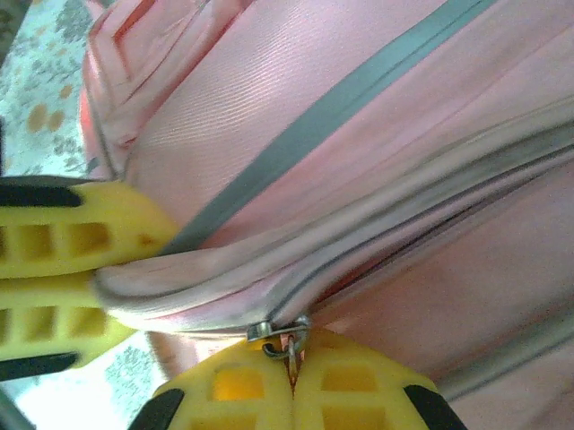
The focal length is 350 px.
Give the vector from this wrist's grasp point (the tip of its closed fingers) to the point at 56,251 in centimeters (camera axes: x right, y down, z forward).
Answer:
(-6.6, -2.5, 0.3)

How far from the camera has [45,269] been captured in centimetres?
9.5

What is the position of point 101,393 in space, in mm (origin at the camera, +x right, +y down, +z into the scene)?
(-161, 154, 297)

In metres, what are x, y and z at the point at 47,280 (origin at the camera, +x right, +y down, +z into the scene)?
(-0.070, 0.019, 0.100)

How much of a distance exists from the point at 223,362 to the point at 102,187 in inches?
2.61

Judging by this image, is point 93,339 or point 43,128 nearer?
point 93,339

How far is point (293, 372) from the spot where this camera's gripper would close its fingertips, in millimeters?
25

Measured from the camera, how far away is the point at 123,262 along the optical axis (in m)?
0.106

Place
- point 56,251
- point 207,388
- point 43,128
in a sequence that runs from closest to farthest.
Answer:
point 207,388 < point 56,251 < point 43,128

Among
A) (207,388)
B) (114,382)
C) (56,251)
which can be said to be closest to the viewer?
(207,388)

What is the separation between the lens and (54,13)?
0.476m

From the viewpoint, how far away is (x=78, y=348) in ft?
0.341

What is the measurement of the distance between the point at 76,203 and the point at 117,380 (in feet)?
0.846

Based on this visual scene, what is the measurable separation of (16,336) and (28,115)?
0.468 m

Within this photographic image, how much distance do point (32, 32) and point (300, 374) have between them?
0.628 meters

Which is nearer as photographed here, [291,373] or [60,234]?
[291,373]

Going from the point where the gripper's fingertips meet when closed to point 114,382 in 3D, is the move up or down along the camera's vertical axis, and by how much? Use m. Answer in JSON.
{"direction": "down", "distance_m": 0.107}

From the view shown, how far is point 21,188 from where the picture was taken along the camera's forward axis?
9.1 centimetres

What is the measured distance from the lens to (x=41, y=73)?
0.456 metres

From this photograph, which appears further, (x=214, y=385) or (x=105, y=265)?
(x=105, y=265)

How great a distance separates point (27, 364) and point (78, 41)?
1.535 feet

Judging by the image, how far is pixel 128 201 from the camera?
0.110 m

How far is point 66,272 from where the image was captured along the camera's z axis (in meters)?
0.099

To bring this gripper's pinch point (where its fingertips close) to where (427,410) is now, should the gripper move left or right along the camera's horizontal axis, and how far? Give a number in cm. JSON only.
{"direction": "right", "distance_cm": 2.1}

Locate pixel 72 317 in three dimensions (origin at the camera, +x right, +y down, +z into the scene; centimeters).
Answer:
(-6.5, 3.1, 10.3)

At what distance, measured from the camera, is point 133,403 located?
28.2cm
